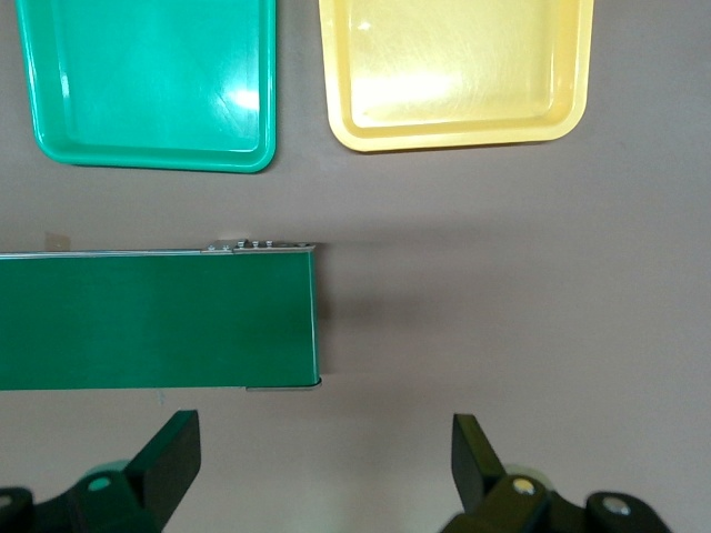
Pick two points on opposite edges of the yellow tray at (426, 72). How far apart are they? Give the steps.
True span ~ 26.6 cm
Edge pixels: (326, 75), (587, 75)
Span in pixels = 587 - 326 = 261 px
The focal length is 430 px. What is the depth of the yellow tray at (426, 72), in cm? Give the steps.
Depth = focal length * true span / span in pixels = 430 * 26.6 / 261 = 43.8 cm
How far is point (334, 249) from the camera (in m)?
0.504
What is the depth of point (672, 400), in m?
0.554
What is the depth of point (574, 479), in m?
0.585
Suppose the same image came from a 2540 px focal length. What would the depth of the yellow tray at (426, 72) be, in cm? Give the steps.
Depth = focal length * true span / span in pixels = 2540 * 26.6 / 261 = 258.9 cm
